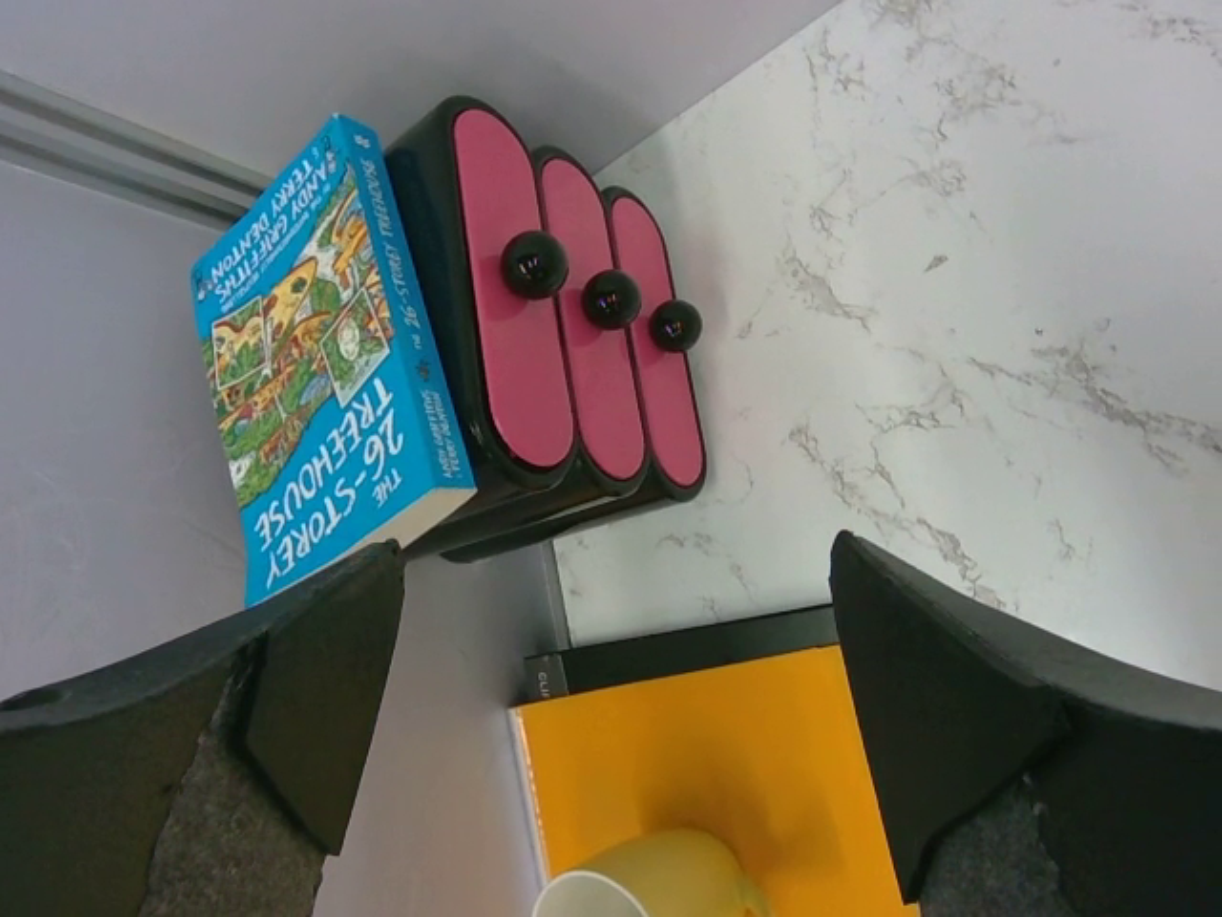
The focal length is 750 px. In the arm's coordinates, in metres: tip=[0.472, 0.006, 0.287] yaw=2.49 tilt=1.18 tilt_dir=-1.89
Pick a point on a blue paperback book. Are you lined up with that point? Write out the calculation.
Blue paperback book: pixel (346, 453)
Where the gripper would land if lowered vertically: (964, 578)
Error right in the image: about -0.188 m
Error up in the image: about 0.052 m
Image right, in the arm's axes = (cos(yaw), sin(yaw)) = (cos(2.49), sin(2.49)) = (-0.795, 0.606)
Image up, in the arm's axes = (-sin(yaw), cos(yaw)) = (-0.606, -0.795)
Move = error right * image right + error up * image up = -0.188 * (-0.795, 0.606) + 0.052 * (-0.606, -0.795) = (0.118, -0.155) m
Goal = tip + move = (0.472, 0.006) + (0.118, -0.155) = (0.590, -0.149) m
Length of the move = sqrt(0.118^2 + (-0.155)^2) = 0.195 m
Lined up (within 0.02 m)? 0.195 >= 0.02, so no
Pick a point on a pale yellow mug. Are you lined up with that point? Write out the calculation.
Pale yellow mug: pixel (673, 874)
Where the gripper would land if lowered vertically: (964, 578)
Error right in the image: about -0.129 m
Error up in the image: about -0.140 m
Image right, in the arm's axes = (cos(yaw), sin(yaw)) = (cos(2.49), sin(2.49)) = (-0.795, 0.606)
Image up, in the arm's axes = (-sin(yaw), cos(yaw)) = (-0.606, -0.795)
Move = error right * image right + error up * image up = -0.129 * (-0.795, 0.606) + (-0.140) * (-0.606, -0.795) = (0.187, 0.033) m
Goal = tip + move = (0.472, 0.006) + (0.187, 0.033) = (0.659, 0.039) m
Length of the move = sqrt(0.187^2 + 0.033^2) = 0.190 m
Lined up (within 0.02 m)? 0.190 >= 0.02, so no
